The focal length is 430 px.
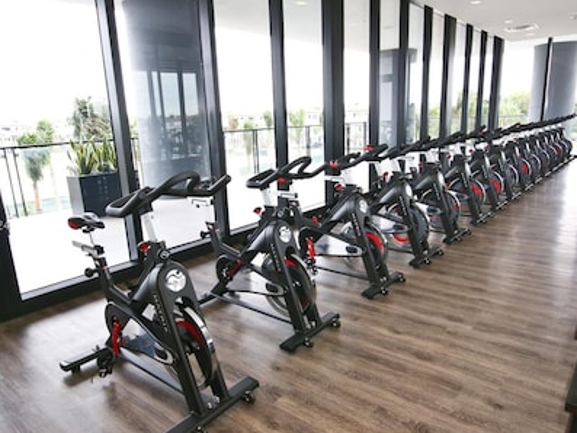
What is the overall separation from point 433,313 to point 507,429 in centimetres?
115

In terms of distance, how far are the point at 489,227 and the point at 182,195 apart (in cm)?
410

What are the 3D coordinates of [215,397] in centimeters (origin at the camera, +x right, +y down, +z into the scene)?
(-36, 89, 207)

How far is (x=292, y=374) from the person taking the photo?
2315 millimetres

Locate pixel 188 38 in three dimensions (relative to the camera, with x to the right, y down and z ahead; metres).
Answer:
(-1.33, -2.36, 5.73)

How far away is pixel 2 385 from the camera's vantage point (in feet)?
7.63

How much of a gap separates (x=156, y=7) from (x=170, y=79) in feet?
2.94

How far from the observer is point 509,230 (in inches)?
193

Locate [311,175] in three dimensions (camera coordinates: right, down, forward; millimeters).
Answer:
(179, -314, 3280)

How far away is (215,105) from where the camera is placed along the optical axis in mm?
4170

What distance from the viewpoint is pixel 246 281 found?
3578 mm

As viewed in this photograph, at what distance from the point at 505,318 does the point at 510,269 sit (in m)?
1.04

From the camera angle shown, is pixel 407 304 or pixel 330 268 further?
pixel 330 268

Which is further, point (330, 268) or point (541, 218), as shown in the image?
point (541, 218)

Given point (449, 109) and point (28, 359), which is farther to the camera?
point (449, 109)

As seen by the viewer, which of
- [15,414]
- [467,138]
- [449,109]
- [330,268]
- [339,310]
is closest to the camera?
[15,414]

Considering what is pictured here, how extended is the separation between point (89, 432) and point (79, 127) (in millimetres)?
3443

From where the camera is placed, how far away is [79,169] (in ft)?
15.8

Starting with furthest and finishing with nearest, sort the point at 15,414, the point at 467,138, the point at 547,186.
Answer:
the point at 547,186
the point at 467,138
the point at 15,414

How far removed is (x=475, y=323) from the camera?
2.78 meters

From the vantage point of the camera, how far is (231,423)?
76.8 inches

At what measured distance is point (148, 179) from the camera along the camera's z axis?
6.05 metres

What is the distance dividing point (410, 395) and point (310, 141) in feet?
14.2
